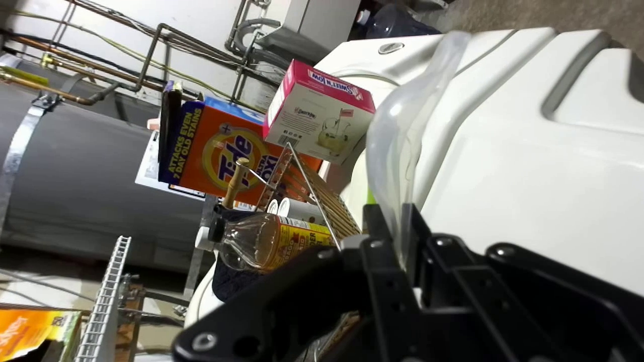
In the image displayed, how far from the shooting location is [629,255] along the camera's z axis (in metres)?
0.25

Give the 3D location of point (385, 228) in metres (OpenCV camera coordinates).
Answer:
(0.023, 0.017, 0.143)

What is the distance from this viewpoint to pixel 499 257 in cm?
11.8

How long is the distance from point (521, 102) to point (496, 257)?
32.0 cm

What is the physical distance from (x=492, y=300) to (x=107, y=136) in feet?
4.26

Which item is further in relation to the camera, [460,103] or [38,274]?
[38,274]

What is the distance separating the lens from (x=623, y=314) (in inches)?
3.62

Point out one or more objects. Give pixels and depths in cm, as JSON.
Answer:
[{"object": "translucent handle", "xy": [395, 145], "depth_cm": 15.6}]

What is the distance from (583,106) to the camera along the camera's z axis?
347 millimetres

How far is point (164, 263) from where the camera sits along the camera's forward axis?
1315 millimetres

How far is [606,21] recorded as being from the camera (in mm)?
1271

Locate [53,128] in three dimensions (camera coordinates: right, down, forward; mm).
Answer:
(-785, -160, 1068)

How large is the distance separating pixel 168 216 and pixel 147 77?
1.00 meters

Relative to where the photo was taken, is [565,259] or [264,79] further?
[264,79]

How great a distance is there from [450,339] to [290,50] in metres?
1.99

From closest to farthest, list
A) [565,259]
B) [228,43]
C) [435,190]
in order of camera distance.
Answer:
[565,259], [435,190], [228,43]

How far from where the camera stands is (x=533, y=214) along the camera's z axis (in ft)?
1.05

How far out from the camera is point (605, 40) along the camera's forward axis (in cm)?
39.3
